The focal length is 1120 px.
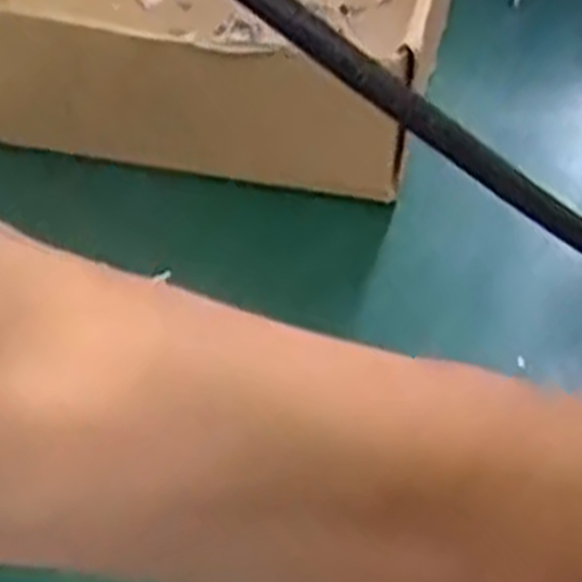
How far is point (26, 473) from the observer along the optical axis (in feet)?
0.439

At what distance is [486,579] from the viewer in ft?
0.562

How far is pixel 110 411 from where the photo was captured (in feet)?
0.450

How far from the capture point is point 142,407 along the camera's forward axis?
140 mm

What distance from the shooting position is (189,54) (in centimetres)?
39.0

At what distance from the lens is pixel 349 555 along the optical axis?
16.4cm

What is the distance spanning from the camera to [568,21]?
503mm

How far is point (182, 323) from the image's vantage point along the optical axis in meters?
0.147
